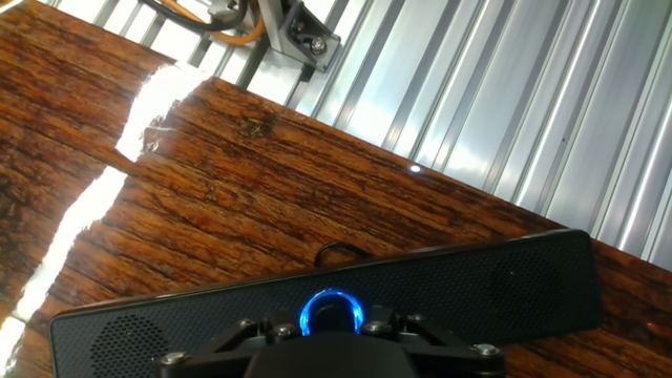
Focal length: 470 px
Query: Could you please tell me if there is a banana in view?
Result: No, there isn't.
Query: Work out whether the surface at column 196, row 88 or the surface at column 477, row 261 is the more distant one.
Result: the surface at column 196, row 88
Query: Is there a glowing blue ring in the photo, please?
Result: Yes, there is.
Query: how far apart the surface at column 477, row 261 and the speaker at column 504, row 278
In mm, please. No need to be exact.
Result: 19 millimetres
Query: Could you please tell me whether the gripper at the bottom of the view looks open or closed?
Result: The gripper appears to be closed.
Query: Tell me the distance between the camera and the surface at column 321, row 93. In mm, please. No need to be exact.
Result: 358 millimetres
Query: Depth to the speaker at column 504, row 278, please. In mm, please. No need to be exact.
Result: 276 millimetres
